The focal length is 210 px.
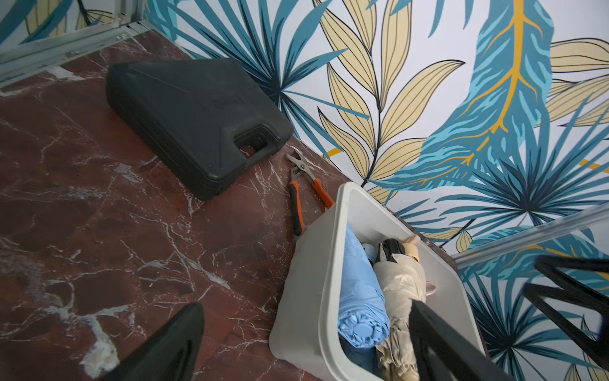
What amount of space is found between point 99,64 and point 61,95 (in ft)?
0.268

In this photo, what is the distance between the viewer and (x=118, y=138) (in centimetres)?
28.2

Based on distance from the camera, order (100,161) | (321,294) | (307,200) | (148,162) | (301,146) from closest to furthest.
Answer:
(321,294), (100,161), (148,162), (307,200), (301,146)

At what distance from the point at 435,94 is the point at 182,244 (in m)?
0.560

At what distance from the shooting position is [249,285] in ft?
0.969

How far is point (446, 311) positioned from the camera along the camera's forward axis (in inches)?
14.32

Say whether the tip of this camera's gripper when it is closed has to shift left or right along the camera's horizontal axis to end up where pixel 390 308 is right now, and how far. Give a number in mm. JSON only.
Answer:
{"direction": "right", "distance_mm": 105}

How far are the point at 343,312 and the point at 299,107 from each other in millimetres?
444

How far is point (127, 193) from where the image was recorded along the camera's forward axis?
258mm

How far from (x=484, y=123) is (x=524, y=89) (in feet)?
0.277

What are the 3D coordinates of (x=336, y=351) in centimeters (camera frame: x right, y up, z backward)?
(2.5, -11.6, -16.3)

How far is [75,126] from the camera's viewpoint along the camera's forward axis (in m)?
0.259

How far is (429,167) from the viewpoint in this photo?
0.602 metres

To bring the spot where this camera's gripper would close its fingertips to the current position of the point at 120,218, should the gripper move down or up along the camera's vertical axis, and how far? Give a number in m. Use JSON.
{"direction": "up", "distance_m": 0.020}

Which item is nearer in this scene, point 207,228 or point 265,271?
point 207,228

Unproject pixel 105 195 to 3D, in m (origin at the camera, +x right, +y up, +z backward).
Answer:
(-0.228, -0.006, -0.245)

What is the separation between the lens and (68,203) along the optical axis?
22.1 cm

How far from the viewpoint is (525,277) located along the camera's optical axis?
68.2cm

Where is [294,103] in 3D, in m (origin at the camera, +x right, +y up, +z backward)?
(-0.023, 0.197, -0.526)

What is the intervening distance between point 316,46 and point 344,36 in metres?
0.058

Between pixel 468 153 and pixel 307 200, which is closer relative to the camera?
pixel 307 200

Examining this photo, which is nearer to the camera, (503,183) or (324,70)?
(324,70)

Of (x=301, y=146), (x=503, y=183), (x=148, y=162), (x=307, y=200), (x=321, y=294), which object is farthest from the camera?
(x=503, y=183)

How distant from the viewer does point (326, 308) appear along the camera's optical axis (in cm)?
17.9

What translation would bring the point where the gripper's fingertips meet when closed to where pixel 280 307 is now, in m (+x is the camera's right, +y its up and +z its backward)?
(-0.032, -0.098, -0.192)

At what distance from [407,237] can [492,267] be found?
0.686 metres

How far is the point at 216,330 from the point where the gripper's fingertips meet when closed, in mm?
210
